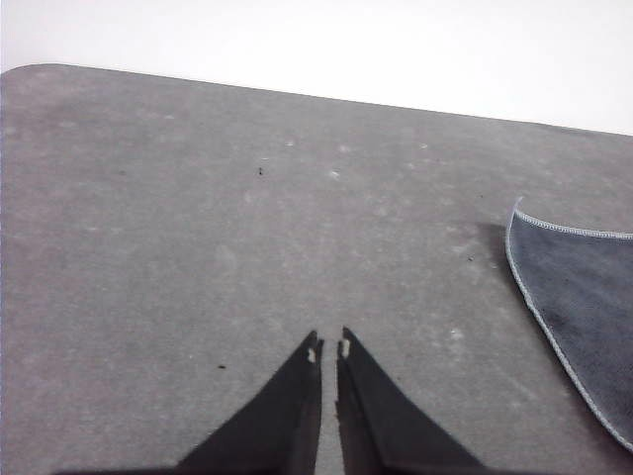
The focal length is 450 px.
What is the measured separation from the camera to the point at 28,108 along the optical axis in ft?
1.672

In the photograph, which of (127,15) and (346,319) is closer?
(346,319)

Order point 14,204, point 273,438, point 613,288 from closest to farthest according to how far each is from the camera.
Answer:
1. point 273,438
2. point 14,204
3. point 613,288

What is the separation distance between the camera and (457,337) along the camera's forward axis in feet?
0.981

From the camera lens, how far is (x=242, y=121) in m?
0.575

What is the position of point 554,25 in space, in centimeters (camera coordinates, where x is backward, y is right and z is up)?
(-65.9, 32.8, 30.9)

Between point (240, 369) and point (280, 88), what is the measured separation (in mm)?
536

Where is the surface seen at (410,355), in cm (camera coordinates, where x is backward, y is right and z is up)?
(-28.0, 5.1, -7.4)

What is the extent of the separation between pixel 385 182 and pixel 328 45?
0.292 m

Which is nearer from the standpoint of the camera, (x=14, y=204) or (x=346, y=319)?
(x=346, y=319)

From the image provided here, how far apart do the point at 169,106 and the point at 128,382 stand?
0.432 meters

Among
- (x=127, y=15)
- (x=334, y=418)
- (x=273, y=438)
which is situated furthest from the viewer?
(x=127, y=15)

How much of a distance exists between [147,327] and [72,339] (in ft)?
0.128

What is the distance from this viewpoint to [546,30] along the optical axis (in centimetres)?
66.2

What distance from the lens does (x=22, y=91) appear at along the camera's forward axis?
21.62 inches

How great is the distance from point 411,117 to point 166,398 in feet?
1.887

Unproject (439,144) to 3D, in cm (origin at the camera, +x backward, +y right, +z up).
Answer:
(-60.9, 14.9, 12.4)

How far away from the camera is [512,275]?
0.370 m

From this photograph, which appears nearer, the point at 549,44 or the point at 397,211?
the point at 397,211

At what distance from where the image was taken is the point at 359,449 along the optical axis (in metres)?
0.084

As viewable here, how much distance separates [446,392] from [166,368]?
0.518 feet

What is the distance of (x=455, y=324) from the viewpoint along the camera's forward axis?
0.310 metres

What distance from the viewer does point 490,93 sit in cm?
71.1
